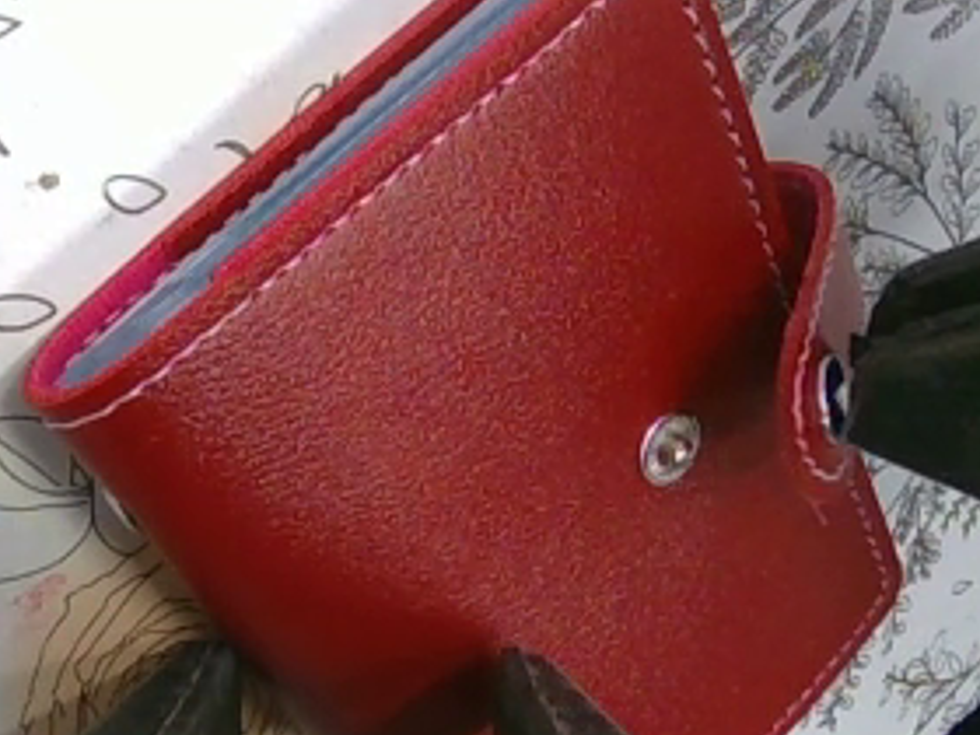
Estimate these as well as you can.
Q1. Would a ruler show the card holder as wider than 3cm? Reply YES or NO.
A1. YES

